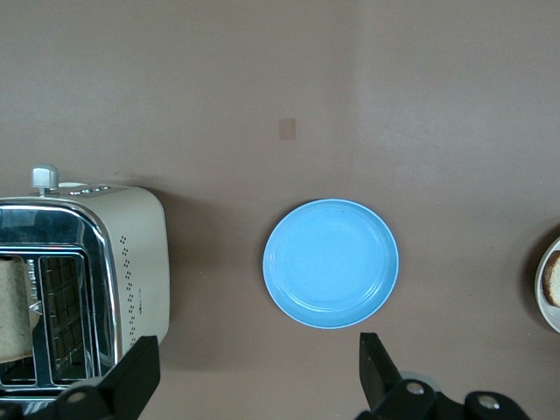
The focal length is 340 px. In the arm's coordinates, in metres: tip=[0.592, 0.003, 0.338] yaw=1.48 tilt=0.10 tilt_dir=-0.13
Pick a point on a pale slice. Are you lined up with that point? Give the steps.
Pale slice: pixel (13, 305)
Where the gripper would land: (276, 213)
Error right in the image ≈ -0.259 m
Error up in the image ≈ -0.055 m
Image right, in the arm's axes = (cos(yaw), sin(yaw)) = (cos(1.48), sin(1.48)) = (0.091, 0.996)
Image up, in the arm's axes = (-sin(yaw), cos(yaw)) = (-0.996, 0.091)
Move = error right · image right + error up · image up = -0.259 · (0.091, 0.996) + (-0.055) · (-0.996, 0.091) = (0.031, -0.263) m
Target = tip + move = (0.592, 0.003) + (0.031, -0.263) = (0.623, -0.260) m
Length of the move = √(0.031² + (-0.263)²) = 0.265 m
Lined up (within 0.02 m)? 0.265 ≥ 0.02, so no
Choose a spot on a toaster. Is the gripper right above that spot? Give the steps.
Toaster: pixel (131, 262)
Where the gripper would land: (276, 213)
Error right in the image ≈ -0.158 m
Error up in the image ≈ -0.026 m
Image right, in the arm's axes = (cos(yaw), sin(yaw)) = (cos(1.48), sin(1.48)) = (0.091, 0.996)
Image up, in the arm's axes = (-sin(yaw), cos(yaw)) = (-0.996, 0.091)
Move = error right · image right + error up · image up = -0.158 · (0.091, 0.996) + (-0.026) · (-0.996, 0.091) = (0.012, -0.160) m
Target = tip + move = (0.592, 0.003) + (0.012, -0.160) = (0.604, -0.157) m
Length of the move = √(0.012² + (-0.160)²) = 0.160 m
Lined up (within 0.02 m)? 0.160 ≥ 0.02, so no
